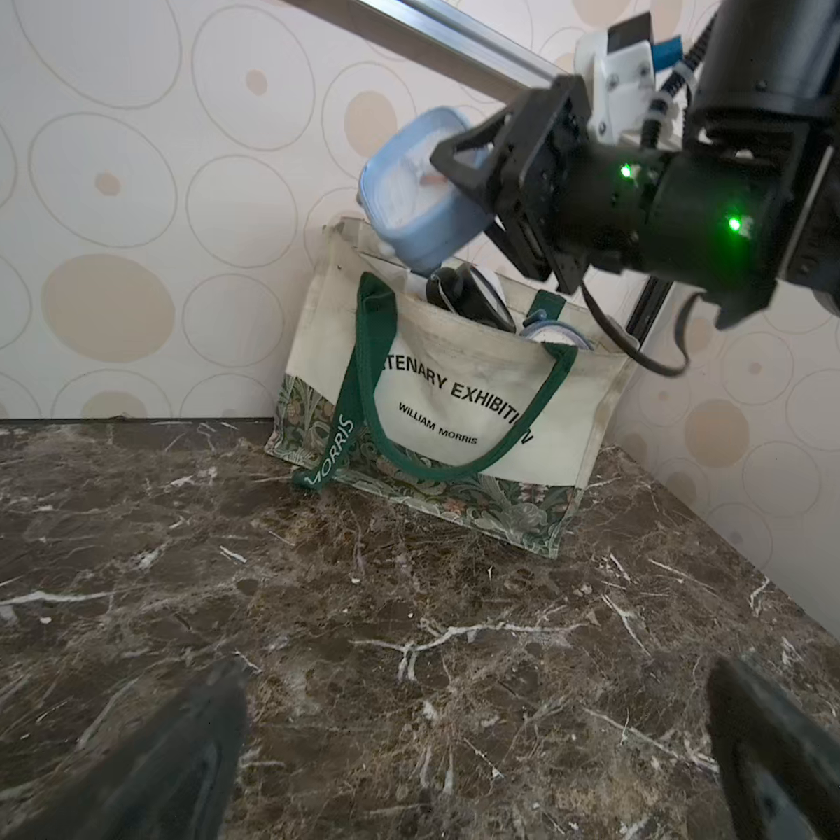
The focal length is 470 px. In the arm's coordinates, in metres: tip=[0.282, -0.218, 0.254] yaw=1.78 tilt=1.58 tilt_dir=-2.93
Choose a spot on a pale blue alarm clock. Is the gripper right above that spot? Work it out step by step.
Pale blue alarm clock: at (407, 194)
Spot straight below the gripper: below the picture
Offset right in the picture ≈ -0.065 m
Offset up in the picture ≈ 0.253 m
Picture right, in the arm's axes = (cos(yaw), sin(yaw)) = (cos(1.78), sin(1.78)) = (-0.208, 0.978)
Picture up, in the arm's axes = (-sin(yaw), cos(yaw)) = (-0.978, -0.208)
Move = offset right × picture right + offset up × picture up = -0.065 × (-0.208, 0.978) + 0.253 × (-0.978, -0.208) = (-0.234, -0.116) m
New position = tip + move = (0.282, -0.218) + (-0.234, -0.116) = (0.048, -0.334) m
Distance to move = √((-0.234)² + (-0.116)²) = 0.261 m
Lined up (within 0.02 m)? 0.261 ≥ 0.02, so no
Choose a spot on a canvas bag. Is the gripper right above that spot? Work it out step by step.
Canvas bag: at (465, 407)
Spot straight below the gripper: below the picture
Offset right in the picture ≈ 0.019 m
Offset up in the picture ≈ 0.317 m
Picture right, in the arm's axes = (cos(yaw), sin(yaw)) = (cos(1.78), sin(1.78)) = (-0.208, 0.978)
Picture up, in the arm's axes = (-sin(yaw), cos(yaw)) = (-0.978, -0.208)
Move = offset right × picture right + offset up × picture up = 0.019 × (-0.208, 0.978) + 0.317 × (-0.978, -0.208) = (-0.314, -0.047) m
New position = tip + move = (0.282, -0.218) + (-0.314, -0.047) = (-0.032, -0.265) m
Distance to move = √((-0.314)² + (-0.047)²) = 0.317 m
Lined up (within 0.02 m)? 0.317 ≥ 0.02, so no
